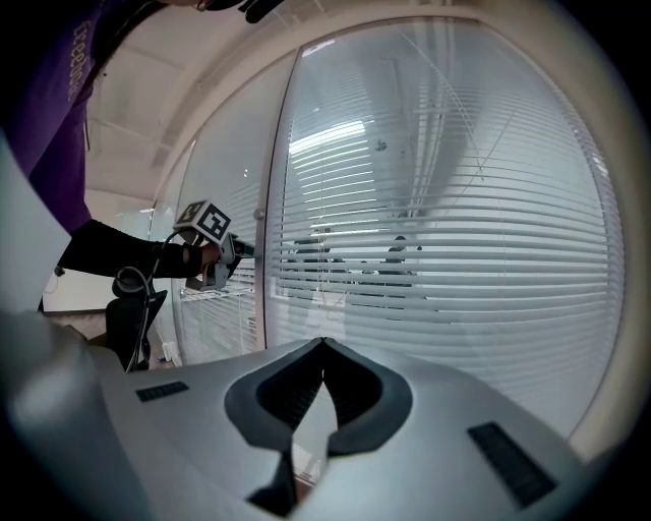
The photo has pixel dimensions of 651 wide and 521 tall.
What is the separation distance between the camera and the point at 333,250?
1.049 feet

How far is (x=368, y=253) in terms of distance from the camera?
0.288 metres

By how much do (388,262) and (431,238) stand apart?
91mm

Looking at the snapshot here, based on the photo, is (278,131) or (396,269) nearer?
(396,269)

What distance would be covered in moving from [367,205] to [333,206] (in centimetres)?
7.6

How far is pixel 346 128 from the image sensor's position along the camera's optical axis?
320 millimetres

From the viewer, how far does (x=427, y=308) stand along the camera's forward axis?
0.768ft

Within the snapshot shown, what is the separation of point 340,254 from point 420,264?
0.505ft

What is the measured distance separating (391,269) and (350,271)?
0.079m

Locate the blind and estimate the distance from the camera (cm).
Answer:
[458,235], 22.2 cm

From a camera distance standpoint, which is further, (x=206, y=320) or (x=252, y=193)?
(x=206, y=320)

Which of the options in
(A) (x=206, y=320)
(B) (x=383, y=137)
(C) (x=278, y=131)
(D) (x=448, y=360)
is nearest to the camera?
(D) (x=448, y=360)

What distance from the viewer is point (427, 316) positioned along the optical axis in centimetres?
23.2

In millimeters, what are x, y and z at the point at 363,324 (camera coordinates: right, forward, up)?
(74, 281, -124)

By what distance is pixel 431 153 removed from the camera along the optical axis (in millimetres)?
238

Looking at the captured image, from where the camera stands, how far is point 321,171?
0.344 m

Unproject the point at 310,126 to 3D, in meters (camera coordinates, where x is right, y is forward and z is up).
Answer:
(-0.044, 0.368, 0.395)

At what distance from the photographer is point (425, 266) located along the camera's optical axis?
242 mm
